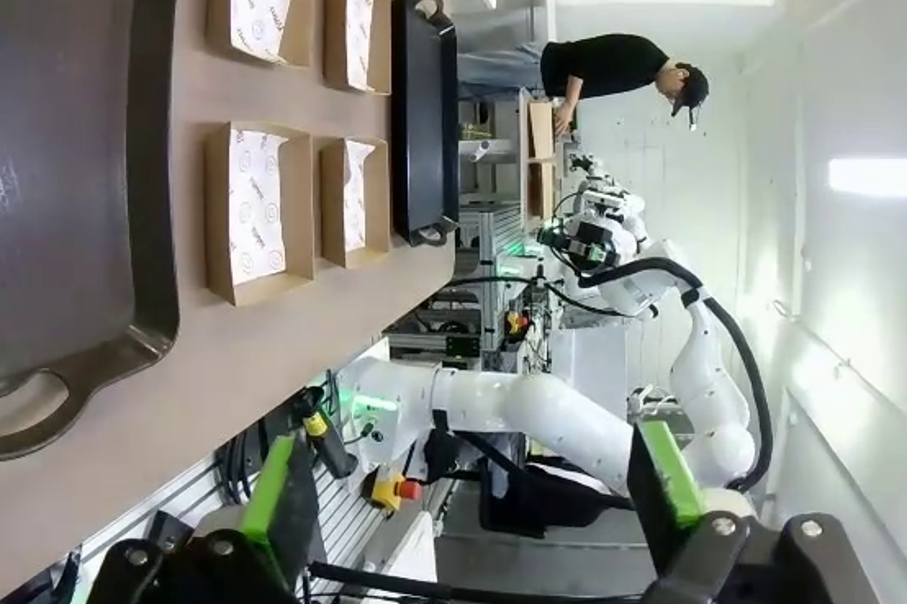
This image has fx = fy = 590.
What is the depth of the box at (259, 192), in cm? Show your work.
Real size: about 15.8 cm
Opposite edges: (259, 121), (259, 302)
Size in the image = 302 - 121 = 181 px
Depth = focal length * real size / size in the image = 590 * 15.8 / 181 = 51.5 cm
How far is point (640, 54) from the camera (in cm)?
249.0
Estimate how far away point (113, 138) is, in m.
0.322
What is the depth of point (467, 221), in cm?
259.2
